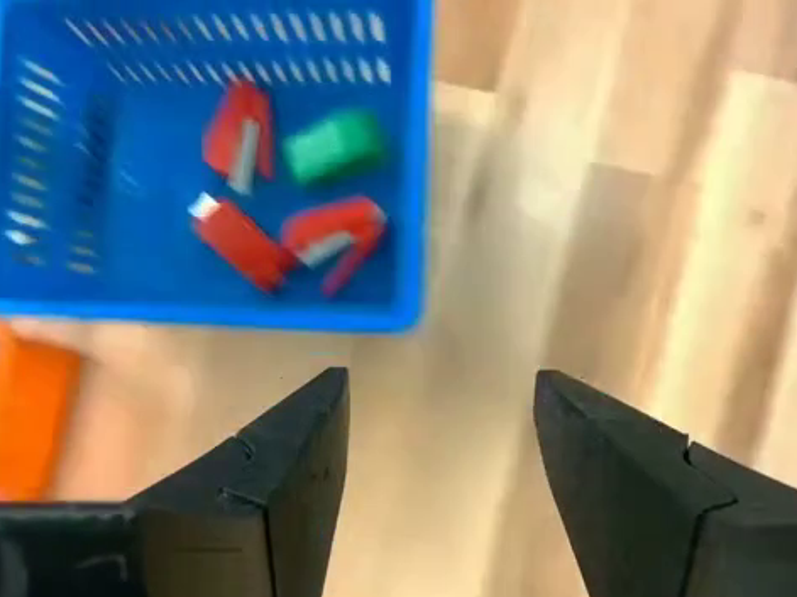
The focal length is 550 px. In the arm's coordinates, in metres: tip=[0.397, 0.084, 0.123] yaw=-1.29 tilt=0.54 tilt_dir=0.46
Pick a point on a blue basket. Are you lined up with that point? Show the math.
Blue basket: pixel (110, 70)
Where the gripper would land: (451, 409)
Offset right in the picture ≈ -0.136 m
Offset up in the picture ≈ 0.137 m
Picture right, in the arm's axes = (cos(yaw), sin(yaw)) = (cos(-1.29), sin(-1.29)) = (0.277, -0.961)
Picture up, in the arm's axes = (-sin(yaw), cos(yaw)) = (0.961, 0.277)
Move = offset right · picture right + offset up · picture up = -0.136 · (0.277, -0.961) + 0.137 · (0.961, 0.277) = (0.094, 0.169) m
Goal = tip + move = (0.397, 0.084) + (0.094, 0.169) = (0.491, 0.253) m
Distance to move = √(0.094² + 0.169²) = 0.193 m
Lined up (within 0.02 m)? 0.193 ≥ 0.02, so no
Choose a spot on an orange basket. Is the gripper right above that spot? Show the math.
Orange basket: pixel (12, 408)
Where the gripper would land: (451, 409)
Offset right in the picture ≈ -0.155 m
Offset up in the picture ≈ 0.000 m
Picture right, in the arm's axes = (cos(yaw), sin(yaw)) = (cos(-1.29), sin(-1.29)) = (0.277, -0.961)
Picture up, in the arm's axes = (-sin(yaw), cos(yaw)) = (0.961, 0.277)
Move = offset right · picture right + offset up · picture up = -0.155 · (0.277, -0.961) + 0.000 · (0.961, 0.277) = (-0.043, 0.149) m
Goal = tip + move = (0.397, 0.084) + (-0.043, 0.149) = (0.354, 0.233) m
Distance to move = √((-0.043)² + 0.149²) = 0.155 m
Lined up (within 0.02 m)? 0.155 ≥ 0.02, so no
